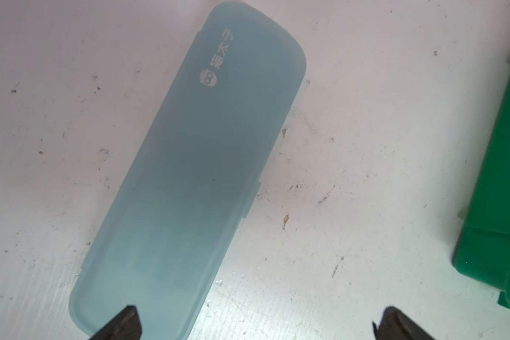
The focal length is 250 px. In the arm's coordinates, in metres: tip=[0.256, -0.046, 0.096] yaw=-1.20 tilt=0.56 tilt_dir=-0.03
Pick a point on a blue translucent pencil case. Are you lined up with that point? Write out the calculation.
Blue translucent pencil case: at (184, 199)
Going straight down, the gripper lands at: (230, 260)
Gap right in the picture ≈ -0.031 m
Gap up in the picture ≈ 0.042 m
Picture right, in the arm's axes = (cos(yaw), sin(yaw)) = (cos(-1.20), sin(-1.20)) = (0.362, -0.932)
Picture up, in the arm's axes = (-sin(yaw), cos(yaw)) = (0.932, 0.362)
Move = gap right · picture right + gap up · picture up = -0.031 · (0.362, -0.932) + 0.042 · (0.932, 0.362) = (0.028, 0.044) m
Goal = tip + move = (0.256, -0.046) + (0.028, 0.044) = (0.284, -0.002) m
Distance to move = √(0.028² + 0.044²) = 0.052 m
Lined up (within 0.02 m)? 0.052 ≥ 0.02, so no
